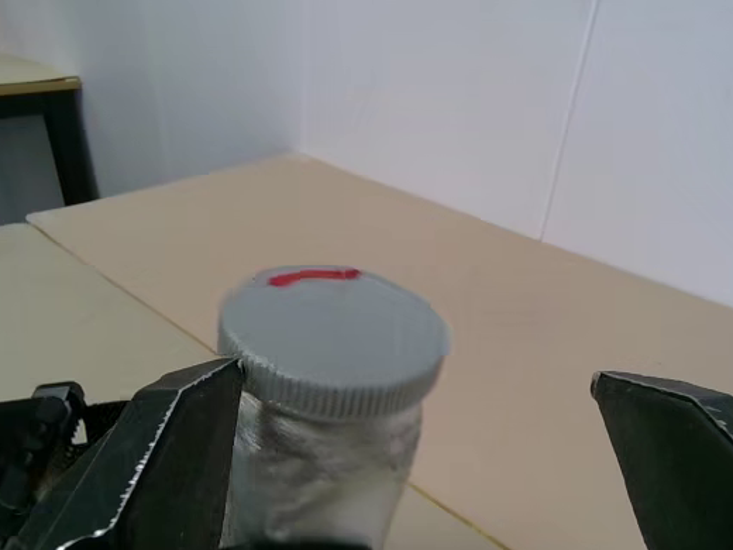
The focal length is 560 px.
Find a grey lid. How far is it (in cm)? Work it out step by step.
Position in the image: (336, 343)
Opposite edges: (219, 343), (447, 343)
Size in the image = 447 - 219 = 228 px
True size: about 4.2 cm
Distance = focal length * true size / size in the image = 560 * 4.2 / 228 = 10.3 cm
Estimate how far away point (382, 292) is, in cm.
12.3
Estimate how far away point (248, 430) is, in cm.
10.5
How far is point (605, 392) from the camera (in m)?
0.10
